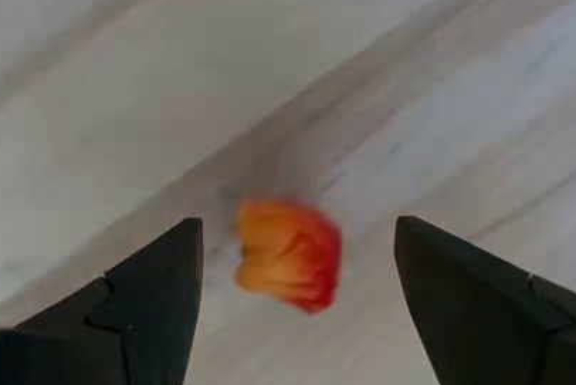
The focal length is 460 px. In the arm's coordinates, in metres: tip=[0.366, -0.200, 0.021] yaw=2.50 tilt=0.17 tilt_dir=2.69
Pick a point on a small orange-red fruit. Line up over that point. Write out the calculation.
Small orange-red fruit: at (288, 253)
Spot straight below the gripper: (287, 214)
Offset right in the image: about -0.001 m
Offset up in the image: about -0.007 m
Image right, in the arm's axes = (cos(yaw), sin(yaw)) = (cos(2.50), sin(2.50)) = (-0.801, 0.598)
Image up, in the arm's axes = (-sin(yaw), cos(yaw)) = (-0.598, -0.801)
Move = offset right * image right + offset up * image up = -0.001 * (-0.801, 0.598) + (-0.007) * (-0.598, -0.801) = (0.005, 0.005) m
New position = tip + move = (0.366, -0.200) + (0.005, 0.005) = (0.371, -0.195) m
Distance to move = sqrt(0.005^2 + 0.005^2) = 0.007 m
Lined up before moving (within 0.02 m)? 0.007 < 0.02, so yes
